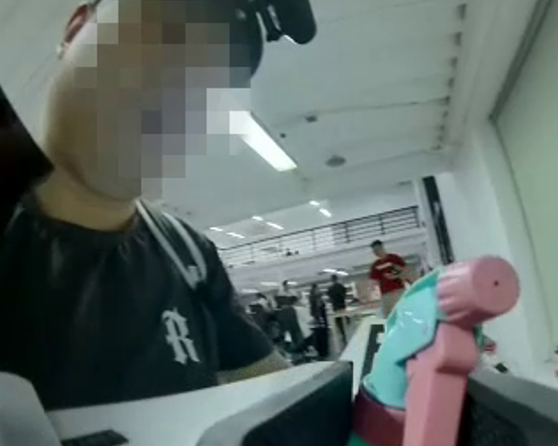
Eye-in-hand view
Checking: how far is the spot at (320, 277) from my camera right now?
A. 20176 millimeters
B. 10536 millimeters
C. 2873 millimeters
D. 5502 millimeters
D
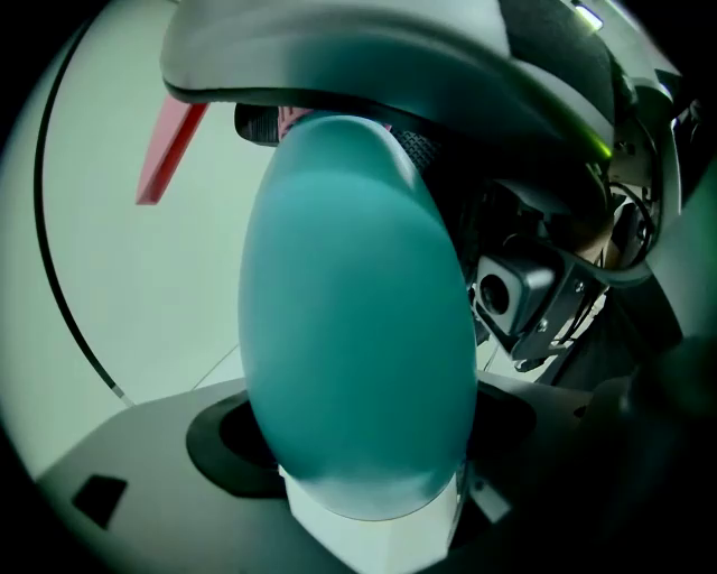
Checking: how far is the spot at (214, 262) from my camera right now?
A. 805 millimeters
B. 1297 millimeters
A
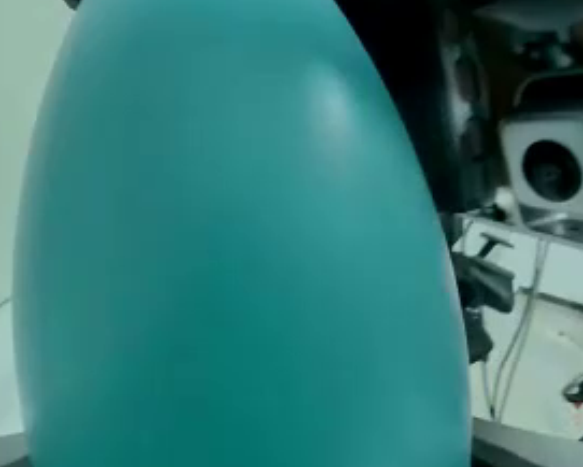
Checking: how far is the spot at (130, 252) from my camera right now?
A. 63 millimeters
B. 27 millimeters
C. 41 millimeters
A
